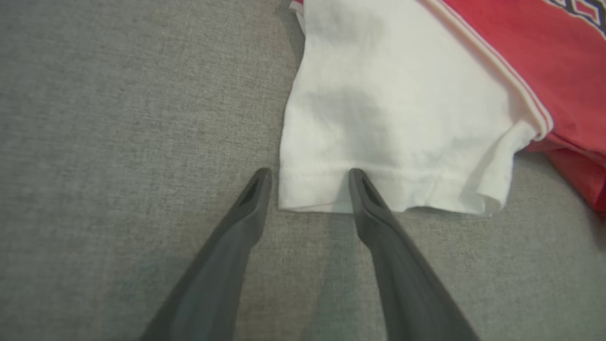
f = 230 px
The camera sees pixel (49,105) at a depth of 0.079 m.
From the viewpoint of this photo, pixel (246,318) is 0.081 m away.
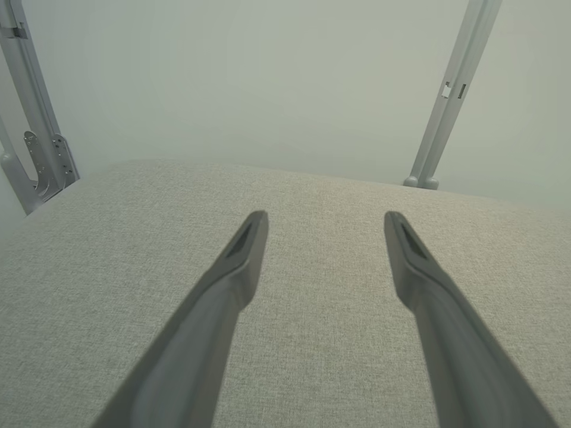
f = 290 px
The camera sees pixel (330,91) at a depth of 0.638 m.
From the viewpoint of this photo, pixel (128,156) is 0.786 m away.
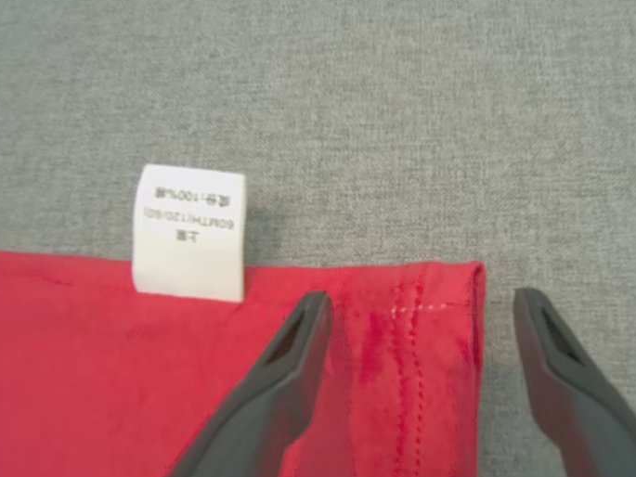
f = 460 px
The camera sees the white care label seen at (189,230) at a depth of 0.111 m.
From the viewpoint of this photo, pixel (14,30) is 0.182 m away.
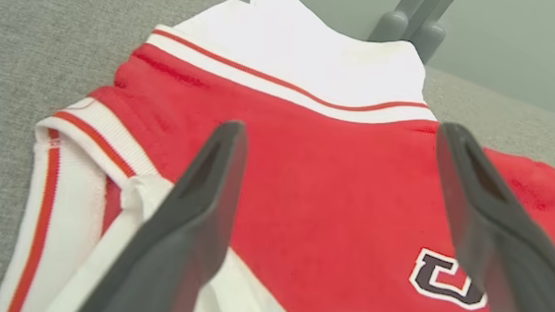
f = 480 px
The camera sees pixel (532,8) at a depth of 0.593 m.
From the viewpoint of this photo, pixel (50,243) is 0.158 m away.
